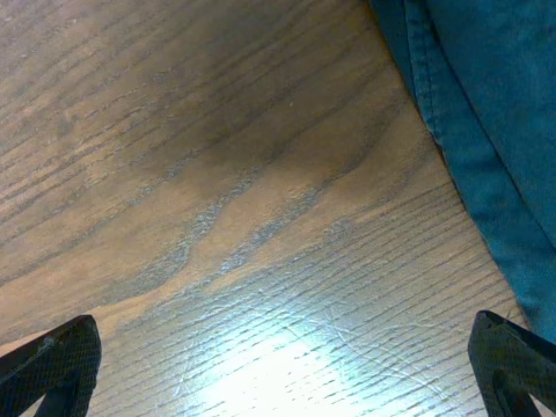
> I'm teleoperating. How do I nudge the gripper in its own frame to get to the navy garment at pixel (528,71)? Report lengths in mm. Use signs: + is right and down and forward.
(101, -58, 92)
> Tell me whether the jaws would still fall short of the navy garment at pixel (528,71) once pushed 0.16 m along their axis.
No.
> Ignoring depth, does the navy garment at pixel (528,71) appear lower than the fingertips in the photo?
No.
